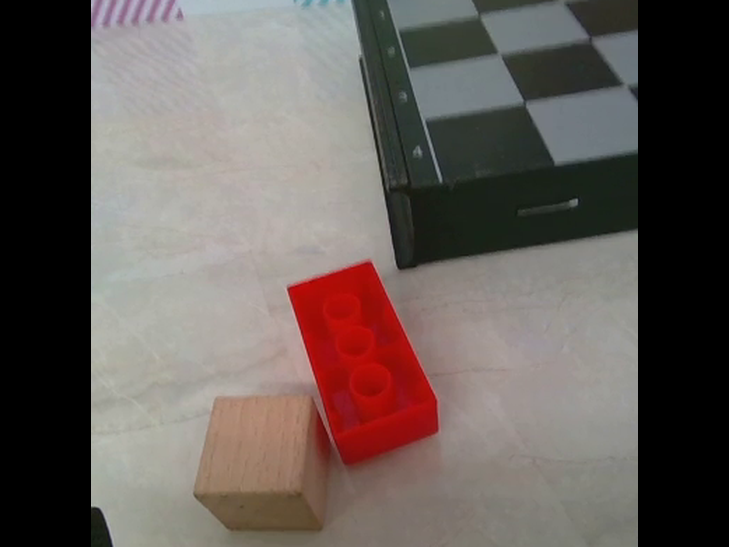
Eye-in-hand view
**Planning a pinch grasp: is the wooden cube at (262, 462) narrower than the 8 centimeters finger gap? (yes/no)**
Yes.

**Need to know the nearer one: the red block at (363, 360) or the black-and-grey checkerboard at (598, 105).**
The red block.

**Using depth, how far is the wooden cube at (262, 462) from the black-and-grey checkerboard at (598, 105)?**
~17.9 centimeters.

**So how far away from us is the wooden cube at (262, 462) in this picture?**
~14.6 centimeters.

